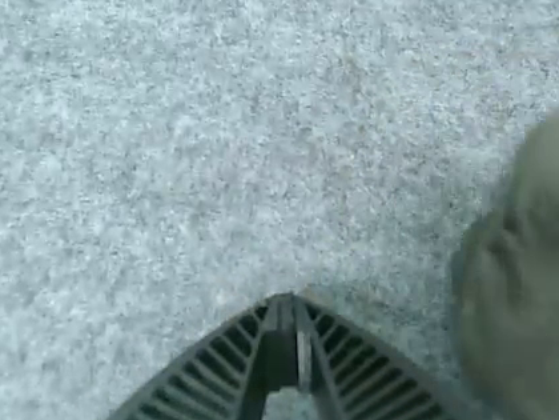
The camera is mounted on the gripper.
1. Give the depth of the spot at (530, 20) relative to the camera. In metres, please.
about 0.218 metres
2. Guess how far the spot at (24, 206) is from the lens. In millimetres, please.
about 178 millimetres
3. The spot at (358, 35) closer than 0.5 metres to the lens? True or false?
true
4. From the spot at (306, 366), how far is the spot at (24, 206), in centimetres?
about 10.4 centimetres
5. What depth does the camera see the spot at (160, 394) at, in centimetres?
about 9.9 centimetres
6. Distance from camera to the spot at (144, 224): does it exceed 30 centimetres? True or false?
false
